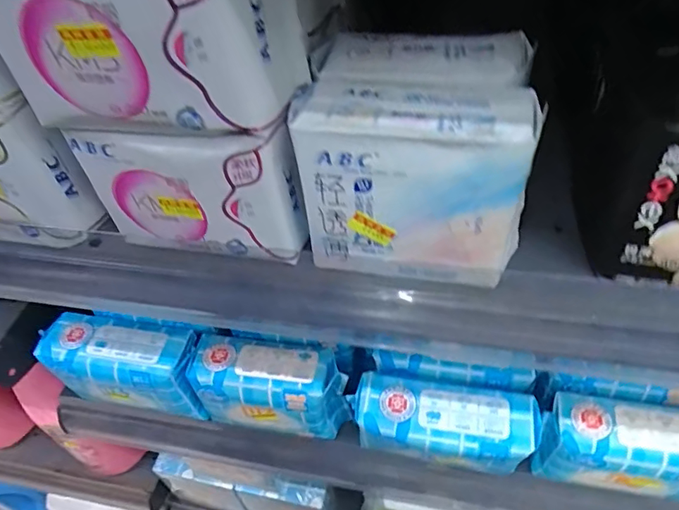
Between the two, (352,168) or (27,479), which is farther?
(27,479)

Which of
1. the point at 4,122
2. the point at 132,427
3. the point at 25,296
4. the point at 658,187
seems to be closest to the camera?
the point at 658,187

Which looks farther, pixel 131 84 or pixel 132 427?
pixel 132 427

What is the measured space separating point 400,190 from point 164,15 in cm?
11.0

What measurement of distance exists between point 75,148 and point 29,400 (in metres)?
0.495

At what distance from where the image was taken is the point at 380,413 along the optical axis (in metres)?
0.367

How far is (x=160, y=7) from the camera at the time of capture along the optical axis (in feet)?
0.553

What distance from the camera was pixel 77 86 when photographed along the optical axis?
20.3 cm

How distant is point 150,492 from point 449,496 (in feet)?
1.516

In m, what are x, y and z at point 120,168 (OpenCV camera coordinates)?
(-0.104, -0.041, 0.240)

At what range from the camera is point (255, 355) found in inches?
15.92

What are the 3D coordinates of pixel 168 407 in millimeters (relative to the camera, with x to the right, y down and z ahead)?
(-147, 131, 437)

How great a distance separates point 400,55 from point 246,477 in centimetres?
51.8

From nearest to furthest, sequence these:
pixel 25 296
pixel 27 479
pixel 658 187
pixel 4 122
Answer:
1. pixel 658 187
2. pixel 4 122
3. pixel 25 296
4. pixel 27 479

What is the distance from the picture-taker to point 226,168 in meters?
0.224

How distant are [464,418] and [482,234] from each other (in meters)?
0.185

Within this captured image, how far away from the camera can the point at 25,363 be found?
45.4 cm

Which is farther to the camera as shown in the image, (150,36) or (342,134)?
(342,134)

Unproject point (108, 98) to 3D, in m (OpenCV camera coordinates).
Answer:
(-0.093, -0.063, 0.205)

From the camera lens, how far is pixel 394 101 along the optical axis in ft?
0.710

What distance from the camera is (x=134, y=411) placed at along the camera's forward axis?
0.466m

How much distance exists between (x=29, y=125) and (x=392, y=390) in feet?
0.926

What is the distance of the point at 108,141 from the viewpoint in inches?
9.05
